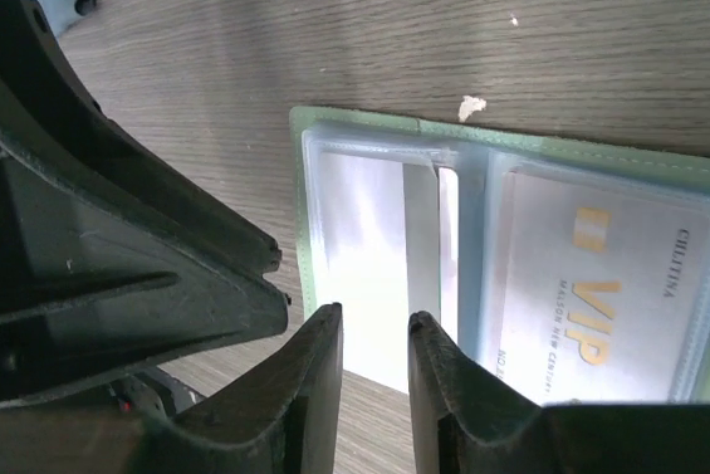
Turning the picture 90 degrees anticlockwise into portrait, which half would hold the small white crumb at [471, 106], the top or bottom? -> Top.
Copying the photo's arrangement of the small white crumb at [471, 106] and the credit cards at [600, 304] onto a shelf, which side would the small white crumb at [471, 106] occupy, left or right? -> Left.
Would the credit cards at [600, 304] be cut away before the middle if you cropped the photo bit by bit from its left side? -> No.
